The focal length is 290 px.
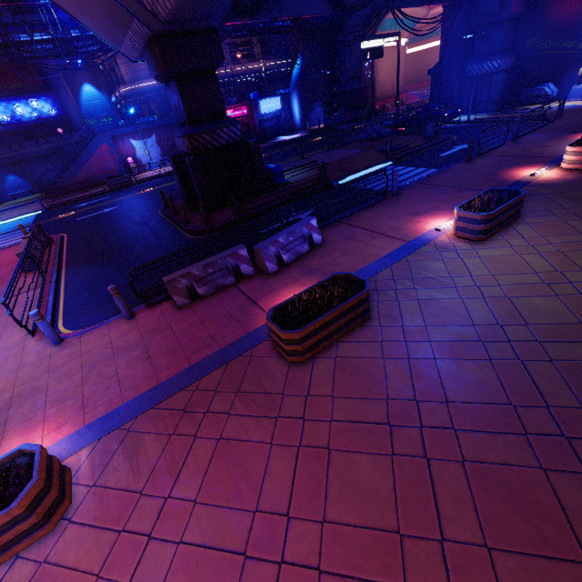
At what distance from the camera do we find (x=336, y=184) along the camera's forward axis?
626 inches

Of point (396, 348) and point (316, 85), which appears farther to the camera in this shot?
point (316, 85)

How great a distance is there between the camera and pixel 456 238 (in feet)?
28.2

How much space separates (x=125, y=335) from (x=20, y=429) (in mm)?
2645

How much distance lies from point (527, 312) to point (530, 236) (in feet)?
11.4

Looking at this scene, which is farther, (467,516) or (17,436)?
(17,436)

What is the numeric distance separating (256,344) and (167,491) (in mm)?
2960

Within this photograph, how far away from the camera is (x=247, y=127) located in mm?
39406

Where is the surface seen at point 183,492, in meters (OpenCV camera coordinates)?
(-1.53, 2.86, 4.13)

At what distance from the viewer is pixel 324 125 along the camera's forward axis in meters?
38.7

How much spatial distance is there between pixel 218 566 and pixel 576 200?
12989 mm

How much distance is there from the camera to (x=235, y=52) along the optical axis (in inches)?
1578

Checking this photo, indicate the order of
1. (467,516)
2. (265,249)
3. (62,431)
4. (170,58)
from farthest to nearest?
(170,58) → (265,249) → (62,431) → (467,516)

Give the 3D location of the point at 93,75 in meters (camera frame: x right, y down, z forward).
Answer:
(-28.84, -31.50, 42.44)

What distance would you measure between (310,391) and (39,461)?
4.01 m

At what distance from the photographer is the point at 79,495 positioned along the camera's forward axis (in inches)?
172

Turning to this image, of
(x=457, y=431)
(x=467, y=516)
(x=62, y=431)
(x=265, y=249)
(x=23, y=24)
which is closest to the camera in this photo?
(x=467, y=516)

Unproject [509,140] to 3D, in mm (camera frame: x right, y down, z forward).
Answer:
(12471, -8582, 16594)

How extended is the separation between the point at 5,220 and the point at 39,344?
24.7 meters

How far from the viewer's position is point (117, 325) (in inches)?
316

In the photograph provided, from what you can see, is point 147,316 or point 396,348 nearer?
point 396,348

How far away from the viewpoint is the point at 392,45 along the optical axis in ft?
141

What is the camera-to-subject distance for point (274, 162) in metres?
25.3
